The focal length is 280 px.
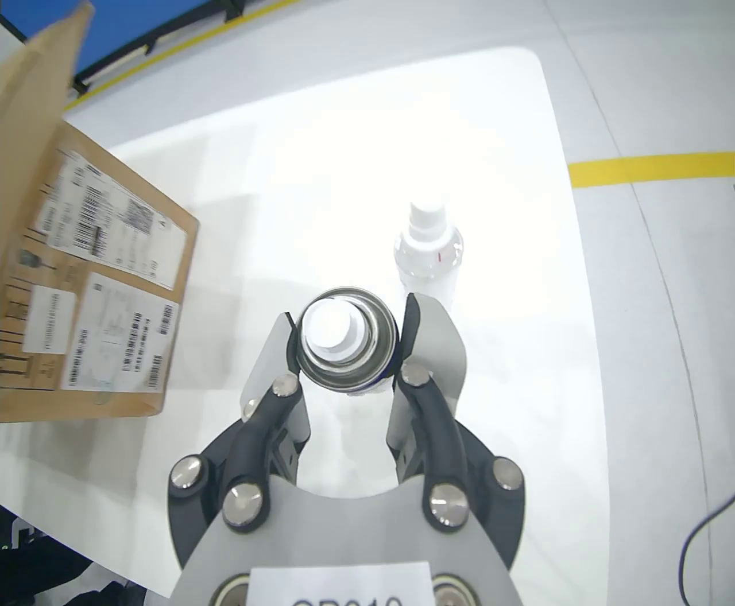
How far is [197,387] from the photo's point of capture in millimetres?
275

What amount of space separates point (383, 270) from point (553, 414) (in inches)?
6.88

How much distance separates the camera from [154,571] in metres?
0.23

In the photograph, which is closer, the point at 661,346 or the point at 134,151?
the point at 134,151

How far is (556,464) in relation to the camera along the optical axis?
0.616ft

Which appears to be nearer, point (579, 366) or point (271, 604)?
point (271, 604)

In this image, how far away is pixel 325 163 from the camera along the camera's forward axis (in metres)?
0.31

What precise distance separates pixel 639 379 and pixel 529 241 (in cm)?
70.7

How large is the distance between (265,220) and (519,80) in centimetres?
31.5

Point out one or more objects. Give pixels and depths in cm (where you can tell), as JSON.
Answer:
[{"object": "clear bottle", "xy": [426, 252]}, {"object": "upright spray can", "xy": [345, 329], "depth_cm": 8.9}]

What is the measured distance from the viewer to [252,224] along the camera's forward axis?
31.3 centimetres

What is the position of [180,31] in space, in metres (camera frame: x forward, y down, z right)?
(1.922, -2.040, -1.391)

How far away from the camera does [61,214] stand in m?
0.20

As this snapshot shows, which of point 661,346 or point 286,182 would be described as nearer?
point 286,182

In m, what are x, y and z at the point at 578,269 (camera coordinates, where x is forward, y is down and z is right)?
(0.220, -0.023, 0.176)

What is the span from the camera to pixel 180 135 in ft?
1.28

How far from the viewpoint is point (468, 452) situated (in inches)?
2.99

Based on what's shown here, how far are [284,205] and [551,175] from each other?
0.882 ft
